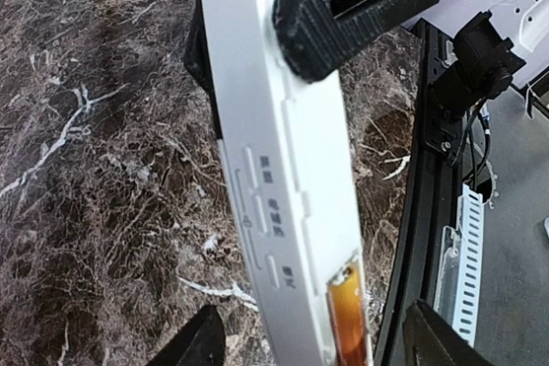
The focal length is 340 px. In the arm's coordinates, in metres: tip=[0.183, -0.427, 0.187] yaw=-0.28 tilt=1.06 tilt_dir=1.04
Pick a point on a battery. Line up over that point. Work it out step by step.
Battery: pixel (345, 292)
Spot straight below the gripper: (315, 319)
Offset right in the image ≈ 0.004 m
Offset up in the image ≈ 0.007 m
Image right, in the arm's axes = (cos(yaw), sin(yaw)) = (cos(-0.28), sin(-0.28)) = (0.961, -0.276)
Image up, in the arm's axes = (-sin(yaw), cos(yaw)) = (0.276, 0.961)
Move = offset right * image right + offset up * image up = 0.004 * (0.961, -0.276) + 0.007 * (0.276, 0.961) = (0.006, 0.006) m
Target = tip + move = (0.183, -0.427) + (0.006, 0.006) = (0.189, -0.421) m
Distance to move = sqrt(0.006^2 + 0.006^2) = 0.008 m
Lined up before the move (within 0.02 m)? 0.008 < 0.02, so yes
